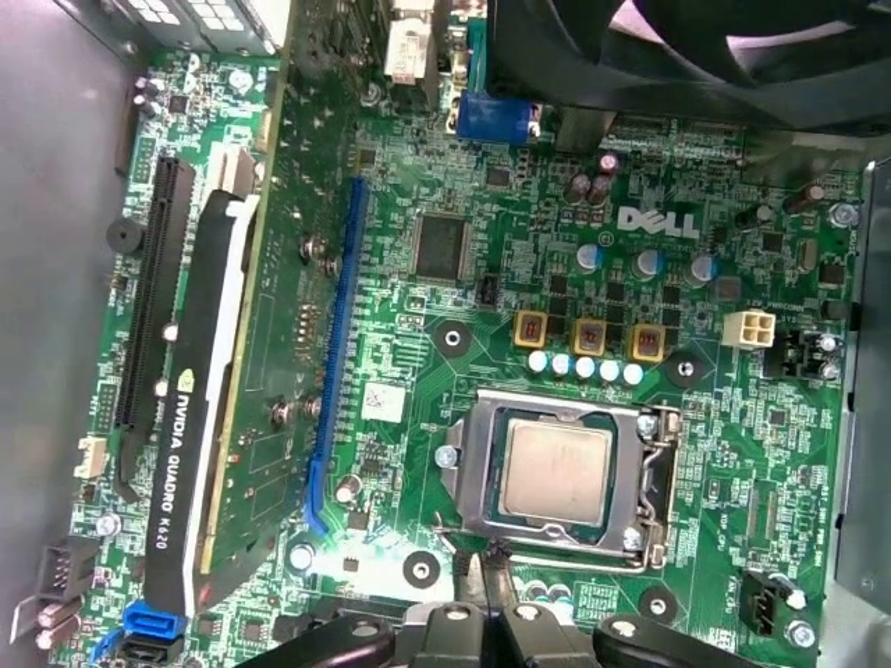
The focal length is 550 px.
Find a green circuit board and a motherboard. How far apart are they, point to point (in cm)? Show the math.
Green circuit board: pixel (759, 441), depth: about 17.4 cm
Motherboard: pixel (539, 351), depth: about 17.2 cm
Gap across the image: about 7.6 cm
Depth gap = 17.4 - 17.2 = 0.2 cm
Straight-line distance = sqrt(gap across the image^2 + depth gap^2) = sqrt(7.6^2 + 0.2^2) = 7.6 cm
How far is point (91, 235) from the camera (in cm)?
18.3
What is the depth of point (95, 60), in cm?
17.9
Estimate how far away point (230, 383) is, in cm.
11.4
